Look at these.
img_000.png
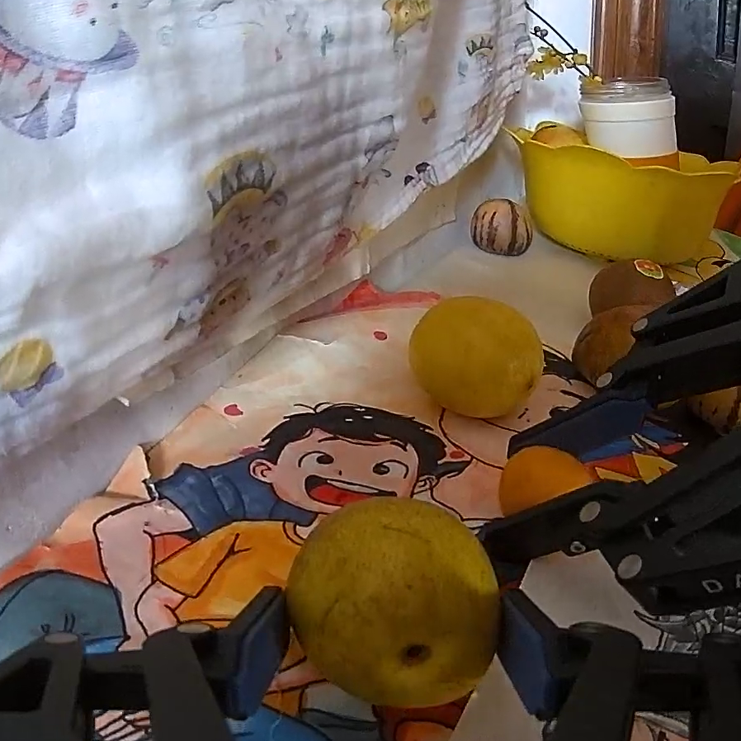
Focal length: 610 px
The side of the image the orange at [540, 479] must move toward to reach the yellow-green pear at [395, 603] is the left.
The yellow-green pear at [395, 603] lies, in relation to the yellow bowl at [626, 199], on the left side of it in the image.
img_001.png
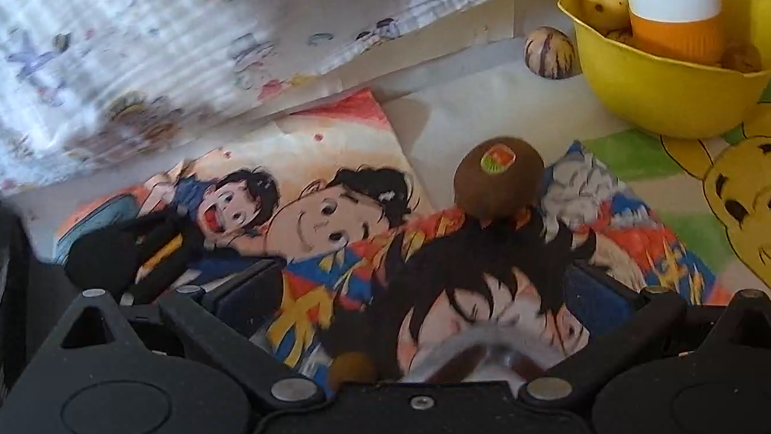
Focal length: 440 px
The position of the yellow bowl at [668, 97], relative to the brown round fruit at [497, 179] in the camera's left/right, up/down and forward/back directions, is 12.8 cm right, 5.6 cm up and 0.2 cm forward.
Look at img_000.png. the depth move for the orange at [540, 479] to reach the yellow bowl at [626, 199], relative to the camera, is farther
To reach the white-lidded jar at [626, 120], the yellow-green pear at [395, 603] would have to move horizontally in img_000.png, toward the right.
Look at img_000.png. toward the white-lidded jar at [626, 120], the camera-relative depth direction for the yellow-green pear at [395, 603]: farther
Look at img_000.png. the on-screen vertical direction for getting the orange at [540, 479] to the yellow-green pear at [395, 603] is down
